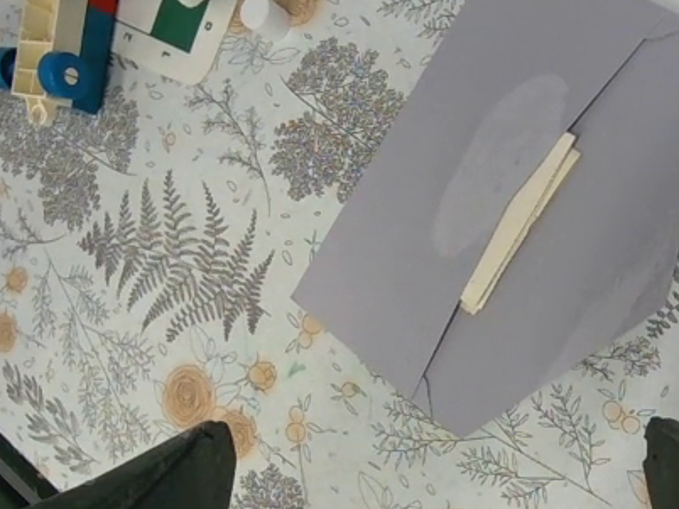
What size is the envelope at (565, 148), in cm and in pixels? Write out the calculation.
Actual size ≈ 22.0 cm
Edges: (414, 401), (652, 4)
Size in pixels = √((652 - 414)² + (401 - 4)²) = 463 px
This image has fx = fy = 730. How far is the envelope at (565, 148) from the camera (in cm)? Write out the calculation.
Depth = focal length × actual size / size in pixels = 730 × 22.0 / 463 = 34.7 cm
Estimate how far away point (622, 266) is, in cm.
33.7
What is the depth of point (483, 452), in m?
0.364
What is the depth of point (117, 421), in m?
0.465
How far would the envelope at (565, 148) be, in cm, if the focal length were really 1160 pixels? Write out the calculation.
Depth = focal length × actual size / size in pixels = 1160 × 22.0 / 463 = 55.1 cm
